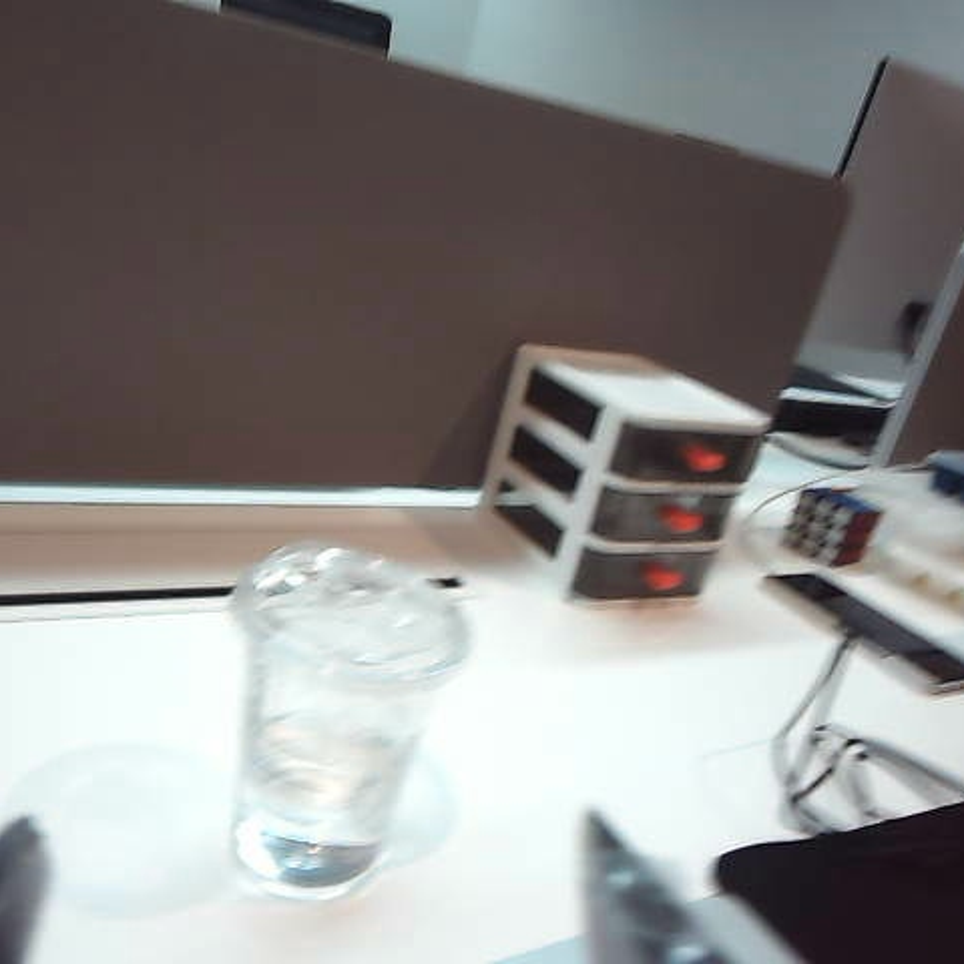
Could you estimate how far the cup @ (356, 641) is from the fingertips of the gripper in cm? No need to be exact. Leave out the unit.
=> 24
